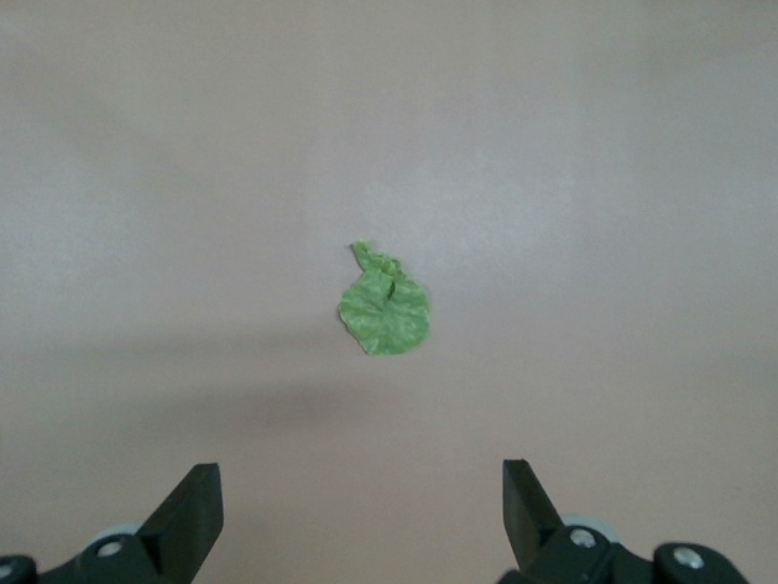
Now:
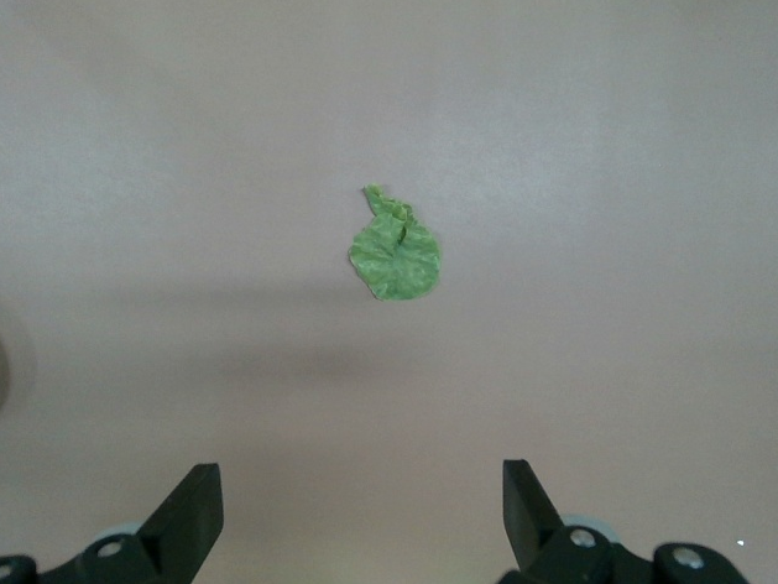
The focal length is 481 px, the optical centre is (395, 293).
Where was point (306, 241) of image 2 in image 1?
[294, 299]
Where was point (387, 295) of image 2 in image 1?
[378, 350]
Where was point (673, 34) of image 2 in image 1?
[635, 94]
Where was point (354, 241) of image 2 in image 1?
[343, 298]
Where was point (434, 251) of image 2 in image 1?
[424, 304]
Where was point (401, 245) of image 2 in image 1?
[390, 300]
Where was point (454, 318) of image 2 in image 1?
[446, 370]
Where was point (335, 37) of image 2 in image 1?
[319, 101]
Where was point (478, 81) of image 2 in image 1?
[458, 139]
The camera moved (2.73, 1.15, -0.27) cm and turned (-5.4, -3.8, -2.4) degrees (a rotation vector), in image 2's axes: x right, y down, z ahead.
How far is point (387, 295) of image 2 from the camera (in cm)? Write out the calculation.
Match in image 1: (378, 350)
Lens distortion: small
Without the rotation = (378, 350) rotated by (5.4, 3.8, 2.4) degrees = (409, 304)
Disparity in x = 409 − 387 = 22 px
Pixels from centre = 409 − 395 = 14 px
Depth = (focal length × move right − pixels from centre × move ahead) / disparity = (481 × 2.73 − 14 × (-0.27)) / 22 = (1313.13 − (-3.78)) / 22 = 1316.91 / 22 = 59.9 cm
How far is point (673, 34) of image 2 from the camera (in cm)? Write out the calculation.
Match in image 1: (635, 94)
Lens distortion: small
Without the rotation = (635, 94) rotated by (5.4, 3.8, 2.4) degrees = (698, 42)
Disparity in x = 698 − 673 = 25 px
Pixels from centre = 698 − 395 = 303 px
Depth = (focal length × move right − pixels from centre × move ahead) / disparity = (481 × 2.73 − 303 × (-0.27)) / 25 = (1313.13 − (-81.81)) / 25 = 1394.94 / 25 = 55.8 cm
